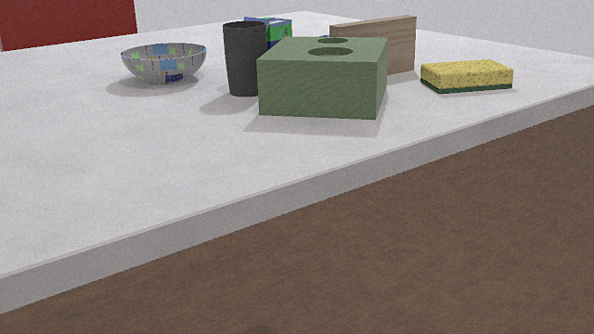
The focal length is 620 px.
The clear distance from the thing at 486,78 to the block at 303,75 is 5.2 centimetres.
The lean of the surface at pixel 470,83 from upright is 2°.
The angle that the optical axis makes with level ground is 22°.
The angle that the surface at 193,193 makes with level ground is 0°.
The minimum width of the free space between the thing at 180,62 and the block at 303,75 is 12.1 centimetres.
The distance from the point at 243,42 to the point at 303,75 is 11.8 centimetres.
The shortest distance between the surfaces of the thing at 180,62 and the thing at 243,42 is 6.0 centimetres.
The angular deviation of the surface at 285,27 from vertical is 0°.
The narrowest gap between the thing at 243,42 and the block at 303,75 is 1.5 centimetres.
